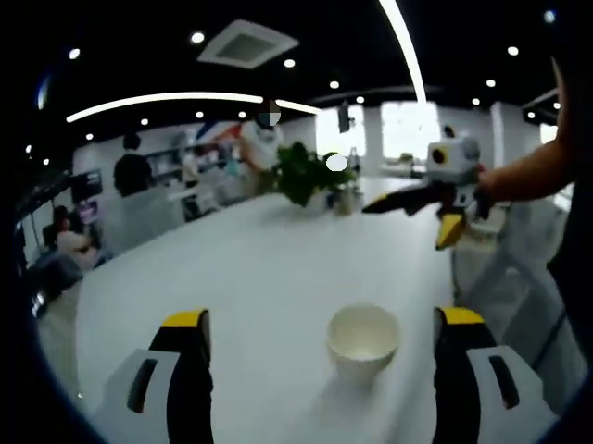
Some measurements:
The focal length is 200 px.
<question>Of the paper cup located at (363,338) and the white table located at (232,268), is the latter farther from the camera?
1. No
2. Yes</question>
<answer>2</answer>
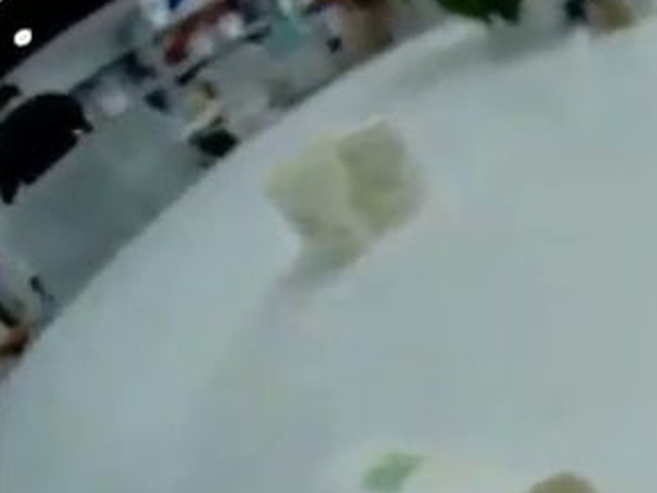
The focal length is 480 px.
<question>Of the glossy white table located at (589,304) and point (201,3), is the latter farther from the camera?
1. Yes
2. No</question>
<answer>1</answer>
